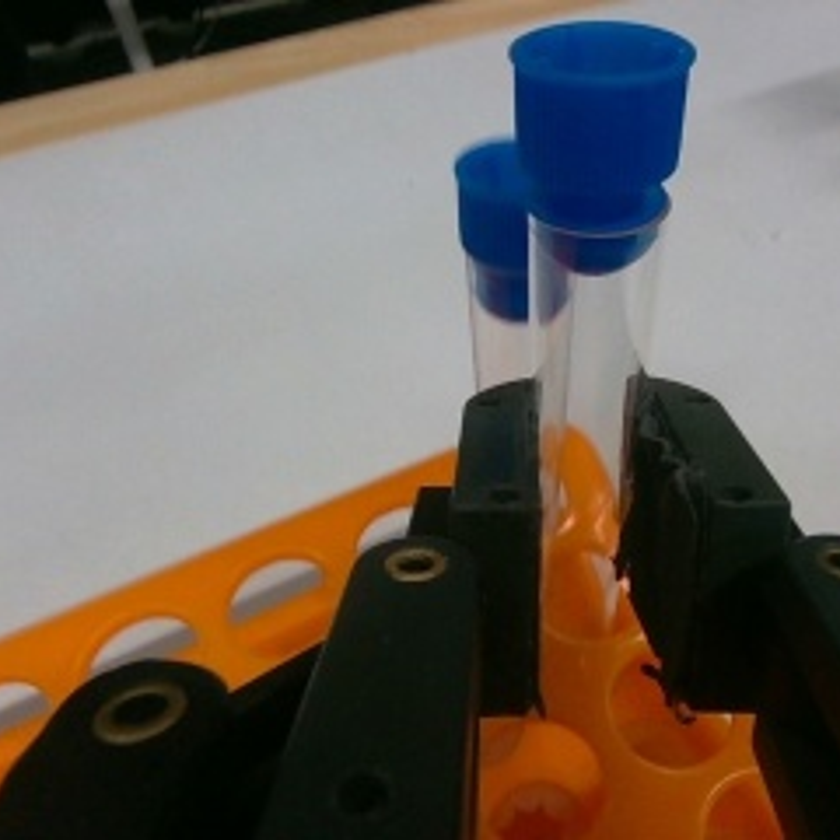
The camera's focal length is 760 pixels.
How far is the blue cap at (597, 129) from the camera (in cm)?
6.0
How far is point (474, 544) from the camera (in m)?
0.08
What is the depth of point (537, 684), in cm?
8.4
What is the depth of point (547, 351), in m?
0.08
